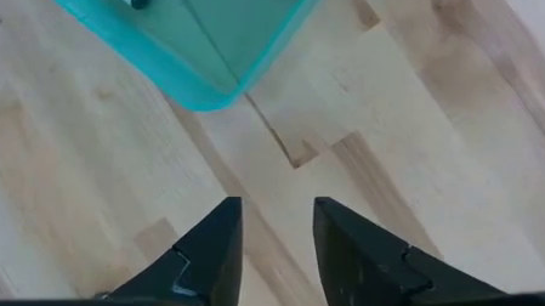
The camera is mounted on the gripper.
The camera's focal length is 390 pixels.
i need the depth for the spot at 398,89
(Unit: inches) 9.1 inches.
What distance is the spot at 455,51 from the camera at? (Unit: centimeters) 22.4 centimeters.
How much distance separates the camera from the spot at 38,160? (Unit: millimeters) 261 millimeters.
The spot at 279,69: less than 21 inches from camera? Yes.
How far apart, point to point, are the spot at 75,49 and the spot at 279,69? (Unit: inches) 5.3 inches.
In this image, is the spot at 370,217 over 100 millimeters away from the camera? Yes.
